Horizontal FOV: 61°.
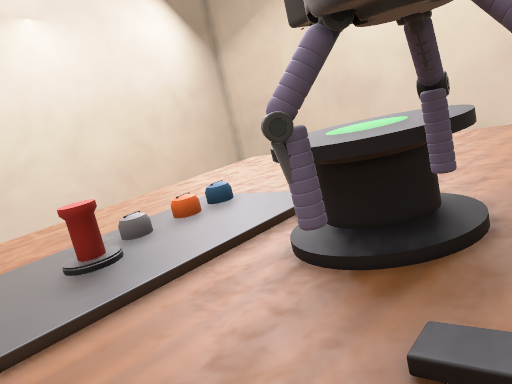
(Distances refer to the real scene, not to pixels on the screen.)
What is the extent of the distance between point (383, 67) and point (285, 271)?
2326 millimetres

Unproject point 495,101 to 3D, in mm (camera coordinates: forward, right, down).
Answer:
(2137, 1173, -443)

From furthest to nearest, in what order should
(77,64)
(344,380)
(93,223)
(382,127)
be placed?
1. (77,64)
2. (93,223)
3. (382,127)
4. (344,380)

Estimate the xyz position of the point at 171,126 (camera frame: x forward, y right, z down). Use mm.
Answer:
(2994, -580, -450)

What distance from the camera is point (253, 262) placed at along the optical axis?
0.425m

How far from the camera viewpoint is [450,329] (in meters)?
0.224

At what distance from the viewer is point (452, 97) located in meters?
2.264

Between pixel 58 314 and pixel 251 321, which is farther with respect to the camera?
pixel 58 314

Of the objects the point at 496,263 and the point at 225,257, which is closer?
the point at 496,263

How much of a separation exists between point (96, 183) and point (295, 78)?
102.20 inches

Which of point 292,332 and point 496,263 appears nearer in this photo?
point 292,332

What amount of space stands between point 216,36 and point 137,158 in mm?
1145

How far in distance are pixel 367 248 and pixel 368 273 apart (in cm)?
2.2

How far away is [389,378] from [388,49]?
2462mm

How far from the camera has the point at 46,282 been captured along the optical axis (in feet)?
1.559

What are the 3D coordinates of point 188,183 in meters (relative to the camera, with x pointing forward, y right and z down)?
(1.101, -0.170, -0.021)

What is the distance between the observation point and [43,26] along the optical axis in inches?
94.81

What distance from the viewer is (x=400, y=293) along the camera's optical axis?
0.298 m

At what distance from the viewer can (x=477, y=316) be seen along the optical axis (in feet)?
0.824

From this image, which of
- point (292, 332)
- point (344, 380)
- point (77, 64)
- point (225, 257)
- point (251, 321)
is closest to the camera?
point (344, 380)

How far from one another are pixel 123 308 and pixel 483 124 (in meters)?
2.259

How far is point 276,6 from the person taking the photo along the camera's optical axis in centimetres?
282.3

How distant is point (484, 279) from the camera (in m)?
0.291
